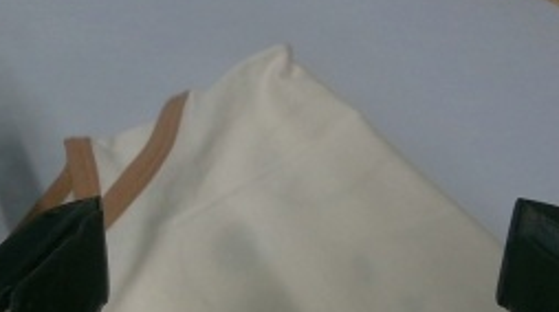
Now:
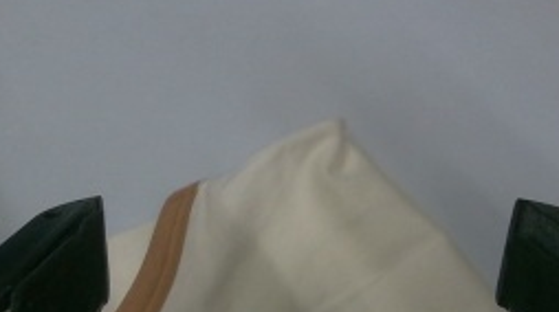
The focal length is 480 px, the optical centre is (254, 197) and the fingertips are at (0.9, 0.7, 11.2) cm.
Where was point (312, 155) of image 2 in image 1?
[269, 67]
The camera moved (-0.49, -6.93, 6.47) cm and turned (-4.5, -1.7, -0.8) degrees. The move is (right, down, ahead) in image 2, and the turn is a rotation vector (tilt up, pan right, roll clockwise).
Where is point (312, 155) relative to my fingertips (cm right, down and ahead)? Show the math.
In image 1: (269, 67)
Lens distortion: small
Without the rotation = (269, 67) rotated by (4.5, 1.7, 0.8) degrees = (286, 26)
Shift in y = 26 − 155 = -129 px
Pixels from centre = 26 − 197 = -171 px
Depth = (focal length × move down − pixels from centre × move ahead) / shift = (480 × (-6.93) − (-171) × 6.47) / (-129) = (-3326.4 − (-1106.37)) / (-129) = -2220.03 / (-129) = 17.2 cm
Right of the camera = (x − centre x) × depth / focal length = (312 − 254) × 17.2 / 480 = 2.1 cm
Down from the camera = (y − centre y) × depth / focal length = (155 − 197) × 17.2 / 480 = -1.5 cm
Offset = (right, down, depth) − fingertips = (2.1, -1.5, 17.2) − (0.9, 0.7, 11.2) = (1.2, -2.2, 6.0) cm
Is that point where the fingertips would close? no
